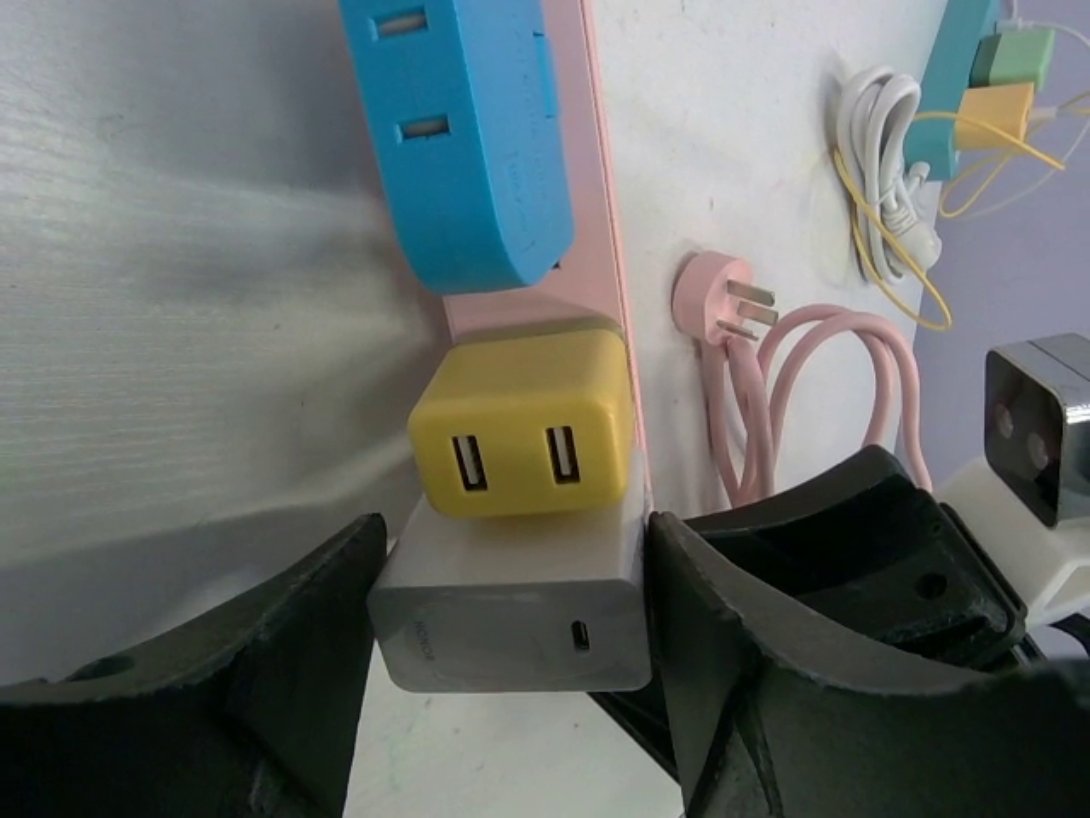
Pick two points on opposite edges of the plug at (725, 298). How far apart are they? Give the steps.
Physical size ≈ 3.9 cm
Edges: (673, 298), (774, 298)
Apparent size = 774 − 673 = 101 px
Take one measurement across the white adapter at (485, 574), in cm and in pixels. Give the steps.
Physical size ≈ 5.0 cm
Edges: (379, 577), (643, 570)
Apparent size = √((643 − 379)² + (577 − 570)²) = 264 px
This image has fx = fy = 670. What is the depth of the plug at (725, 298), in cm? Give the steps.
Depth = focal length × physical size ÷ apparent size = 670 × 3.9 ÷ 101 = 25.9 cm
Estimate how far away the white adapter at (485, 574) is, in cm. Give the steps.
Depth = focal length × physical size ÷ apparent size = 670 × 5.0 ÷ 264 = 12.7 cm
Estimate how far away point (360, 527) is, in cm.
13.3
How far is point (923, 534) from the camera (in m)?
0.192
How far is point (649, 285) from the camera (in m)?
0.255
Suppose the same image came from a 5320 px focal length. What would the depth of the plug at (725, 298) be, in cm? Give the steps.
Depth = focal length × physical size ÷ apparent size = 5320 × 3.9 ÷ 101 = 205.4 cm
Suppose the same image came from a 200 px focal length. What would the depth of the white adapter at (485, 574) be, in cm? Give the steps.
Depth = focal length × physical size ÷ apparent size = 200 × 5.0 ÷ 264 = 3.8 cm
